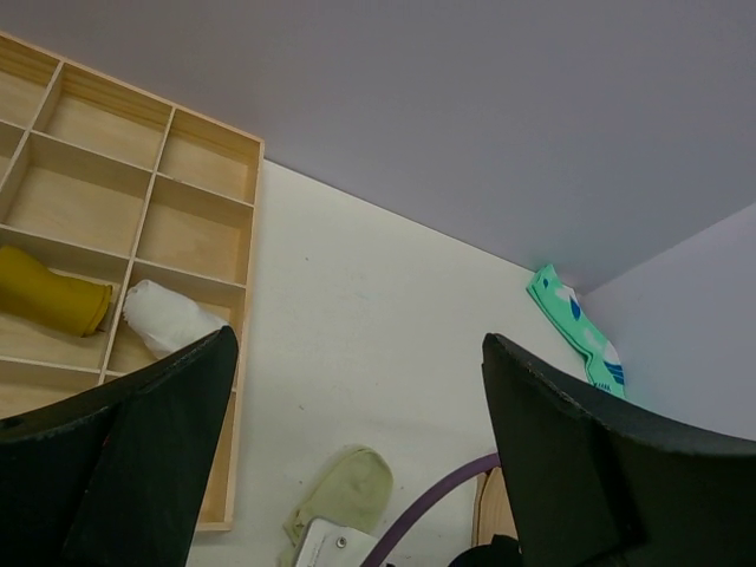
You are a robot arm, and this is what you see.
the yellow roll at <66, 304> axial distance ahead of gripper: 142 mm.
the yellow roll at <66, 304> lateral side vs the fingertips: Left.
